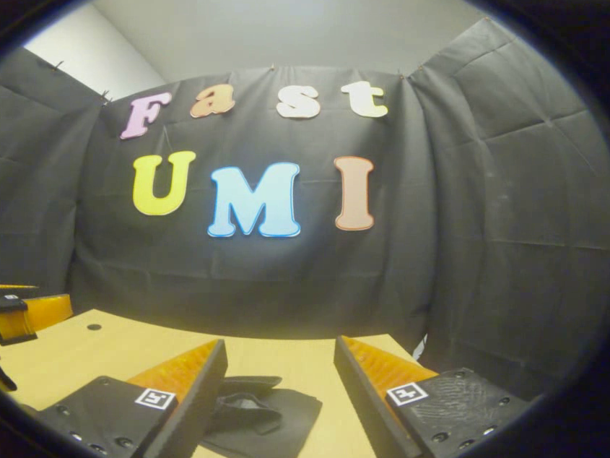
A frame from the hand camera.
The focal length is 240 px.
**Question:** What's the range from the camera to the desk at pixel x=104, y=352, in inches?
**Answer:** Approx. 14.0 in.

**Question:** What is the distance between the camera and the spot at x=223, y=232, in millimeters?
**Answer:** Approx. 799 mm.

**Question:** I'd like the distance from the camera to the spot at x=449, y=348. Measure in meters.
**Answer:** Approx. 0.592 m.

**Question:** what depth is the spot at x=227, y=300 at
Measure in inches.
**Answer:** Approx. 30.2 in.

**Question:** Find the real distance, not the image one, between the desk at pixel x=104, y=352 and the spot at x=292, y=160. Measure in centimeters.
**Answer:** Approx. 97.8 cm.

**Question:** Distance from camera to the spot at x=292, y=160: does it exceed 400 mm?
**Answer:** Yes.

